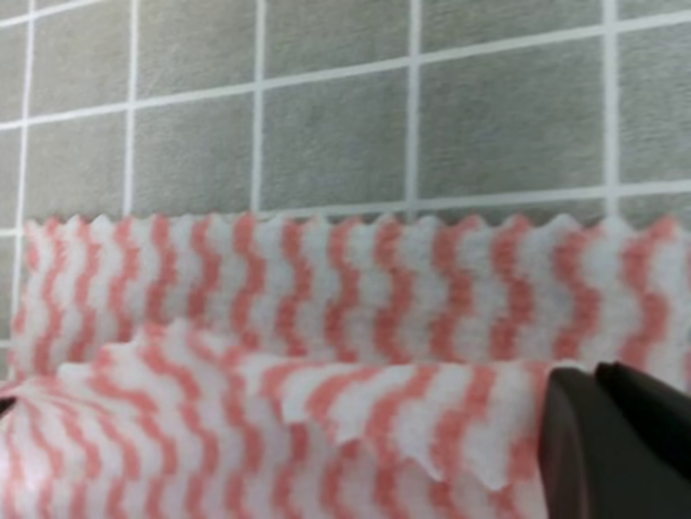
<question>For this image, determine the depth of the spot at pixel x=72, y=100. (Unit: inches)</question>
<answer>8.7 in.</answer>
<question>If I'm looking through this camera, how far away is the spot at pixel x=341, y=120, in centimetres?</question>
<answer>Maybe 18.0 cm.</answer>
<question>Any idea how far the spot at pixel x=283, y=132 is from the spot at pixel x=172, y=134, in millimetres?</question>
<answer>It's about 39 mm.</answer>
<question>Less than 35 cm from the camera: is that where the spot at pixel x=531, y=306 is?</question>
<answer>yes</answer>
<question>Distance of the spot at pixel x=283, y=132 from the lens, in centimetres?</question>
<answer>18.7 cm from the camera.</answer>
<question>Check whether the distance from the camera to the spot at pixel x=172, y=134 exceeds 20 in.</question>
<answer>no</answer>
